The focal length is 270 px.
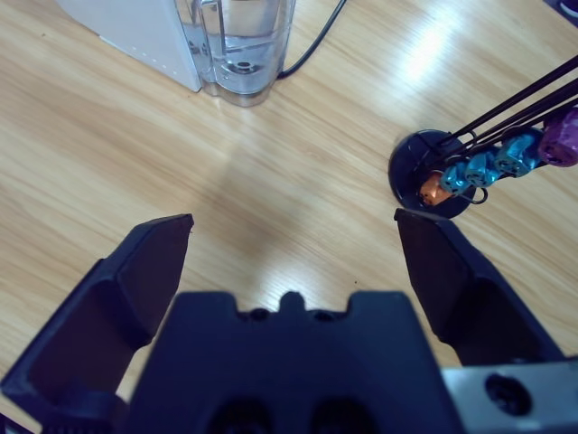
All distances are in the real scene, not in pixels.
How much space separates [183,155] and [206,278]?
13.4 centimetres

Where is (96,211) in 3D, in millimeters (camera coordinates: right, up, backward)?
(-203, 18, -271)

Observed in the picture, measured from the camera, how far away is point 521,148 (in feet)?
0.60

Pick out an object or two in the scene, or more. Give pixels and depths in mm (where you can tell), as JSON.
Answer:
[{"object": "black wire capsule rack", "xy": [452, 173]}, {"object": "bare wooden table", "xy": [272, 200], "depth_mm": 298}]

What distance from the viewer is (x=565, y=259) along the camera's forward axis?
1.121 feet

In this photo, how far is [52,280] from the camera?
260 millimetres

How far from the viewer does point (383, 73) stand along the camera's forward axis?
331 mm

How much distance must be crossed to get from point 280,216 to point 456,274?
22.7cm

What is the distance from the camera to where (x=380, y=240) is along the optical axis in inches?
12.24

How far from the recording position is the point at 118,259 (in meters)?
0.08

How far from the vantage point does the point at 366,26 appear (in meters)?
0.33

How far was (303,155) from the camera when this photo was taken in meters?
0.31

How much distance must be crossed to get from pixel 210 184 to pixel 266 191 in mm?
60

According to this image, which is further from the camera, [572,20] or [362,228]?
[572,20]

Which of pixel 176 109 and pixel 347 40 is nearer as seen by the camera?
pixel 176 109

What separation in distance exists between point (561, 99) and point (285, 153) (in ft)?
0.75

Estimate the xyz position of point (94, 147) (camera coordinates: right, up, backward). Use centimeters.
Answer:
(-21.0, 8.5, -27.7)

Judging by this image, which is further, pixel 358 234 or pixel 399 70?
pixel 399 70
